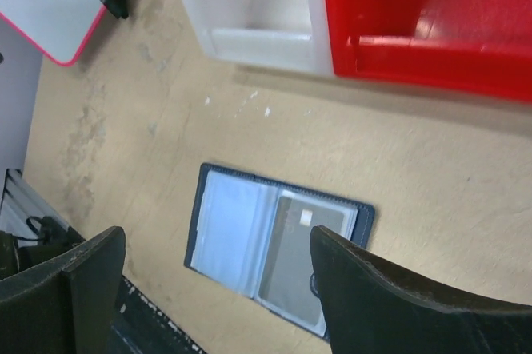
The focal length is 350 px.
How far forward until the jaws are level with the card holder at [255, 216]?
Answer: 8.5 cm
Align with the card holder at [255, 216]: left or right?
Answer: Right
